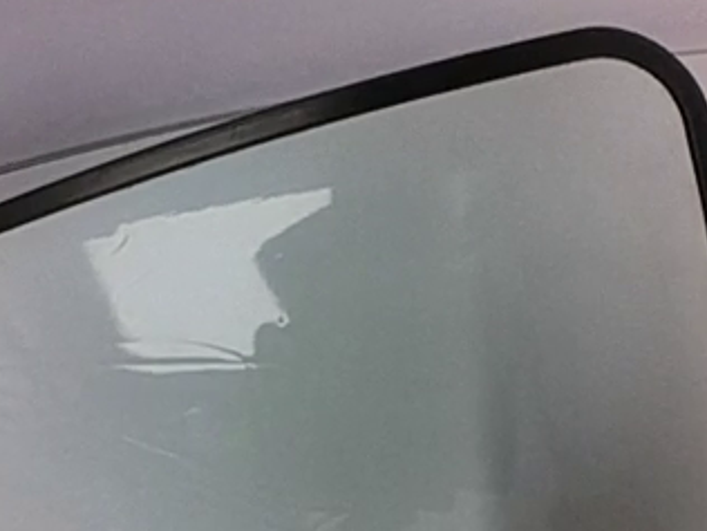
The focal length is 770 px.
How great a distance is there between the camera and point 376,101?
0.444 ft

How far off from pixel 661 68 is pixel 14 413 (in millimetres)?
142

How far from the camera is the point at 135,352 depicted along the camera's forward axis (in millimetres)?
143

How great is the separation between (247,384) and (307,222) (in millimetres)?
32

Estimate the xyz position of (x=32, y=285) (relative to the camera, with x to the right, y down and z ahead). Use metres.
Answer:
(-0.063, 0.003, 0.142)

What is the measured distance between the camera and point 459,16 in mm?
546

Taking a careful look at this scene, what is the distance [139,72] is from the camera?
617 millimetres

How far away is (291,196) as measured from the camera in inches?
5.42

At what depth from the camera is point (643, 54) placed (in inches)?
5.11

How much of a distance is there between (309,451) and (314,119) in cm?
6.1

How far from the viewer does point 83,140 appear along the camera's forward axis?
0.672m

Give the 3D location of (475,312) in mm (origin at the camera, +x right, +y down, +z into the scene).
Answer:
(22, 8, 137)

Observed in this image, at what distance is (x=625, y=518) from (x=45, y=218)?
0.416 feet

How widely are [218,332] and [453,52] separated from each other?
471 millimetres

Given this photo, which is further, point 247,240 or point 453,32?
point 453,32

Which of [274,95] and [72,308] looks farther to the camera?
[274,95]

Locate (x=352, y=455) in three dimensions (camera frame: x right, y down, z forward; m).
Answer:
(0.000, 0.036, 0.142)

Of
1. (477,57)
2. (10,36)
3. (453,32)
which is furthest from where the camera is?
(10,36)

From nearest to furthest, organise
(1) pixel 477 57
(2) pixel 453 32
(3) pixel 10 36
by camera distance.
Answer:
(1) pixel 477 57, (2) pixel 453 32, (3) pixel 10 36

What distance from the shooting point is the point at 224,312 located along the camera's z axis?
14.1 cm

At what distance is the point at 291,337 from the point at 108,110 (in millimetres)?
564

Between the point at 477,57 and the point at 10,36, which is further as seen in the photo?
the point at 10,36

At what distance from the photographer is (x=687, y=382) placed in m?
0.135
